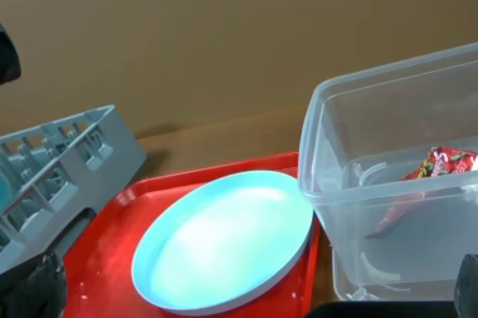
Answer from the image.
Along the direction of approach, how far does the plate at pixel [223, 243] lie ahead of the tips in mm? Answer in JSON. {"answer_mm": 243}
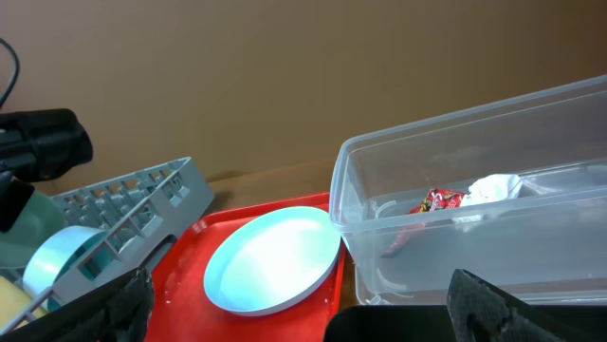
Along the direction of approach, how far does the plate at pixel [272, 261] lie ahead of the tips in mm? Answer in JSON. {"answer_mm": 242}
